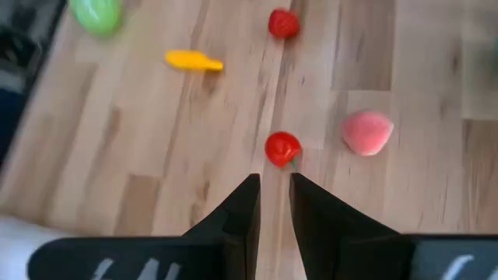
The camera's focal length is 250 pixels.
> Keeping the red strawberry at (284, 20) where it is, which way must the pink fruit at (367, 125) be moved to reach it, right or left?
left
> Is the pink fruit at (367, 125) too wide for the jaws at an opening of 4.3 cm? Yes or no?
no
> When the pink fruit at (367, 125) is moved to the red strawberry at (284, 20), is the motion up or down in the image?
up
